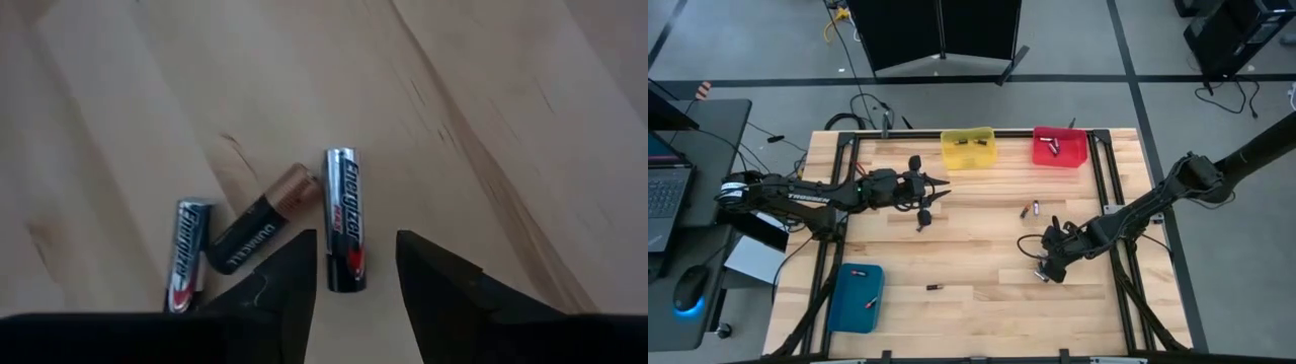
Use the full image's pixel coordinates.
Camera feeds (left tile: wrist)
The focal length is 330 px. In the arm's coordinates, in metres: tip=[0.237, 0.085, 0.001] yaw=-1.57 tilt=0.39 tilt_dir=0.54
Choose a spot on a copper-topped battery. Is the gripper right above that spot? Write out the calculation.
Copper-topped battery: pixel (257, 225)
Going straight down, the gripper lands at: (358, 239)
Gap right in the picture ~ -0.037 m
Gap up in the picture ~ 0.003 m
Picture right, in the arm's axes = (cos(yaw), sin(yaw)) = (cos(-1.57), sin(-1.57)) = (0.001, -1.000)
Picture up, in the arm's axes = (-sin(yaw), cos(yaw)) = (1.000, 0.001)
Move = gap right * picture right + gap up * picture up = -0.037 * (0.001, -1.000) + 0.003 * (1.000, 0.001) = (0.003, 0.037) m
New position = tip + move = (0.237, 0.085) + (0.003, 0.037) = (0.240, 0.122) m
Distance to move = sqrt(0.003**2 + 0.037**2) = 0.037 m
Lined up (within 0.02 m)? 0.037 >= 0.02, so no
